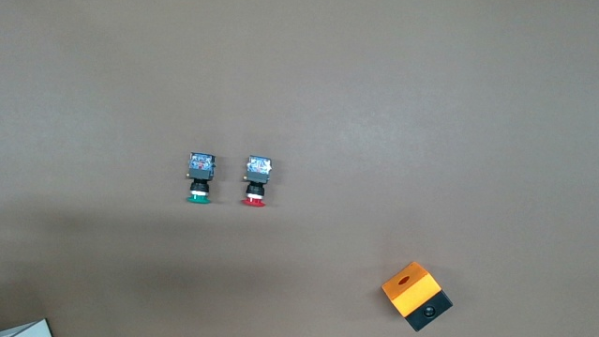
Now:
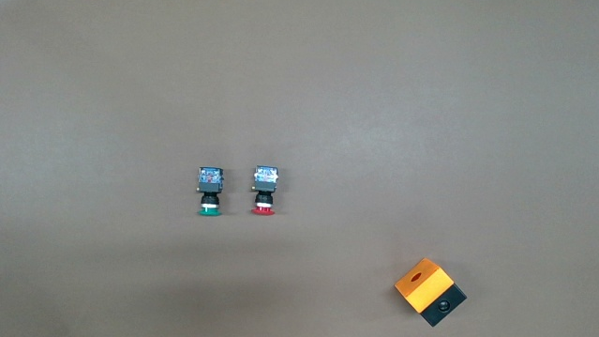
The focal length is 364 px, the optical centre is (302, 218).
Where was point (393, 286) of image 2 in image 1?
[380, 288]
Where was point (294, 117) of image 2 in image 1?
[292, 108]
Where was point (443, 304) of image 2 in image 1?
[429, 310]
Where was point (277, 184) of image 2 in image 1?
[269, 176]
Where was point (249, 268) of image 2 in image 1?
[236, 259]
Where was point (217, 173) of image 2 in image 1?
[208, 159]
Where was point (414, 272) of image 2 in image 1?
[402, 275]
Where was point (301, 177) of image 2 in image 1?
[295, 171]
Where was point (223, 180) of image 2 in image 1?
[214, 168]
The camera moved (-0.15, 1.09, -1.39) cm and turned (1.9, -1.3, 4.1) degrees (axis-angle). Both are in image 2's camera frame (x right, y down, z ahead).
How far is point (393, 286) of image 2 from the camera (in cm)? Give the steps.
In image 1: (380, 288)
Lens distortion: small
Corrected for the turn = (380, 288) rotated by (-1.9, 1.3, -4.1) degrees = (395, 295)
Parallax in y = 295 - 286 = 9 px, too small to triangulate
Depth by eye: about 63.3 cm
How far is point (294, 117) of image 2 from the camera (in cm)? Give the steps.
In image 1: (292, 108)
Lens distortion: small
Corrected for the turn = (292, 108) rotated by (-1.9, 1.3, -4.1) degrees = (293, 122)
Parallax in y = 122 - 117 = 5 px, too small to triangulate
Depth by eye: about 60.4 cm
